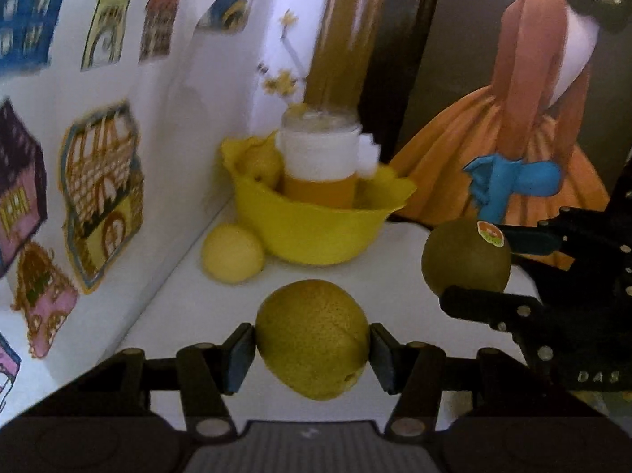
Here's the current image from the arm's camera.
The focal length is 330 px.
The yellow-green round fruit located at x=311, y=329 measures 5.6 cm across.
